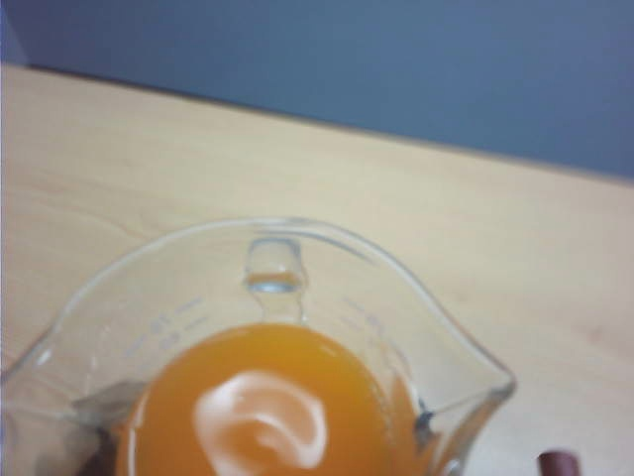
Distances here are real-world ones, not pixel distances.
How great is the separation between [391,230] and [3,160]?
15.05 inches

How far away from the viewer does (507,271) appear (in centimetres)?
35.0

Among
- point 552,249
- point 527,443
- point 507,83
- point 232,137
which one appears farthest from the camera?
point 232,137

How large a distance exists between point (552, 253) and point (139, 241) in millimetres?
334

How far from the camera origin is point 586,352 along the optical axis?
0.993 feet

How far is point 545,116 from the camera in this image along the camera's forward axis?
43.1cm

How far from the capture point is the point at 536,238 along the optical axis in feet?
1.232

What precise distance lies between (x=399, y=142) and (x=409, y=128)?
0.024m

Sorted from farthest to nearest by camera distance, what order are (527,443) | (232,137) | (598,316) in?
1. (232,137)
2. (598,316)
3. (527,443)

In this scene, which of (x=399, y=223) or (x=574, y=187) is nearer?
(x=399, y=223)

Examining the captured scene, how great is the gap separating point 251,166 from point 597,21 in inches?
12.60

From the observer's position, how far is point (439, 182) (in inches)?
16.71

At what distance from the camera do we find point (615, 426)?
0.269 metres

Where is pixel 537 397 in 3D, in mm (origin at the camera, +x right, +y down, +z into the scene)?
(133, 99, 281)

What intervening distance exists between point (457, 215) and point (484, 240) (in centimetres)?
3.4

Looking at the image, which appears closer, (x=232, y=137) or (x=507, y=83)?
(x=507, y=83)

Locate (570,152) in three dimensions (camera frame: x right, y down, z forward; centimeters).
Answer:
(24.3, -8.3, 44.5)

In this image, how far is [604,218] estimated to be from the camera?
39.3cm

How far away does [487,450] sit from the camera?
0.259 metres

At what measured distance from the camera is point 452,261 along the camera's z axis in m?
0.357

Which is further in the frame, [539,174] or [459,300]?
[539,174]

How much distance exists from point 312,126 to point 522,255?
0.252 meters

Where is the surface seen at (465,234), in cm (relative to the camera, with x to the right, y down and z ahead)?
(11.9, -0.2, 37.7)
